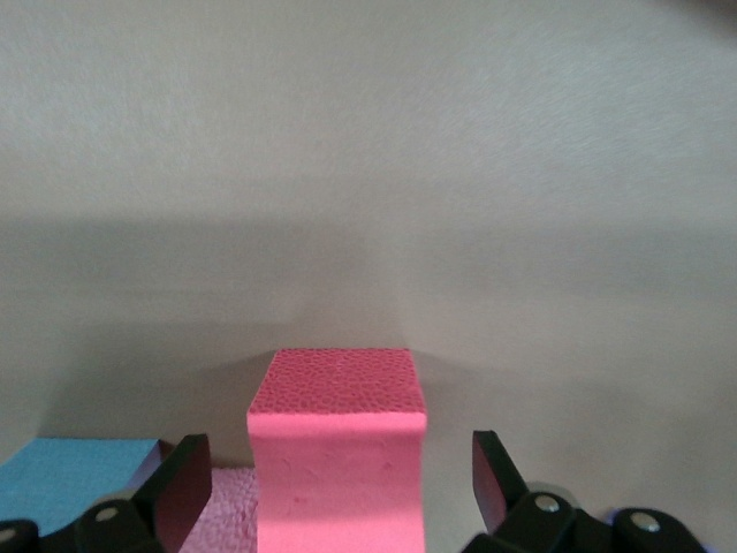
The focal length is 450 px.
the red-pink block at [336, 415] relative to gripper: left 0cm; up 2cm; back 2cm
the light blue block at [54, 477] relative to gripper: left 12cm; down 3cm; forward 2cm
